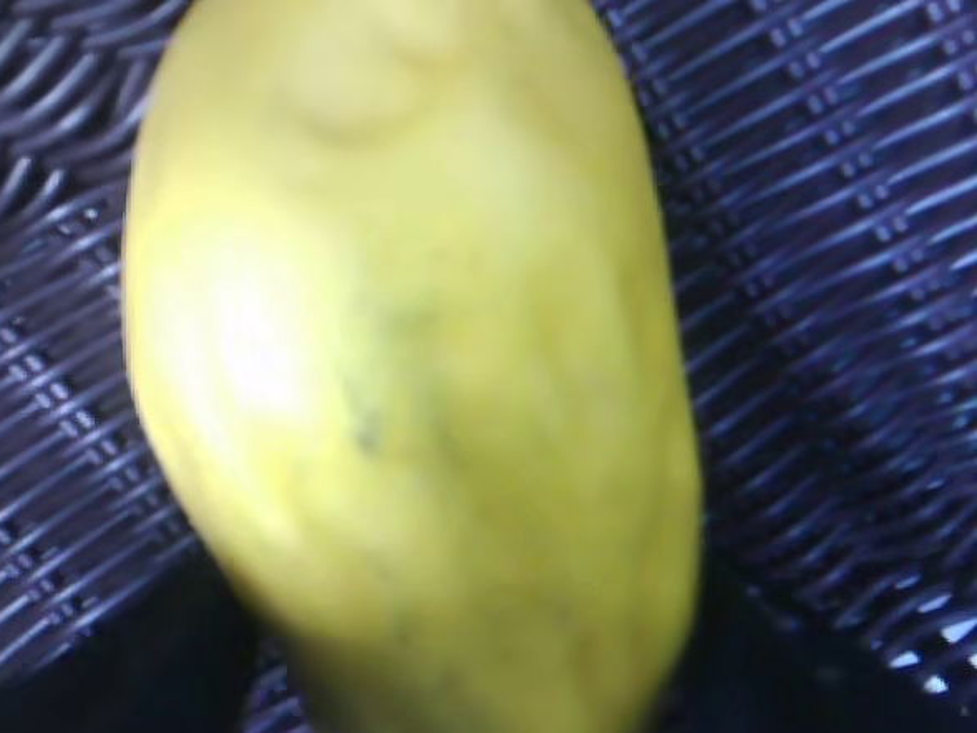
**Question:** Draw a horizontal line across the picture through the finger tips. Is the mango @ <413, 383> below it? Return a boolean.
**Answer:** false

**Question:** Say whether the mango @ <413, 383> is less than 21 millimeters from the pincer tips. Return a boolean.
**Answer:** false

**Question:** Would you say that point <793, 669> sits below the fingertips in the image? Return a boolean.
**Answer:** true

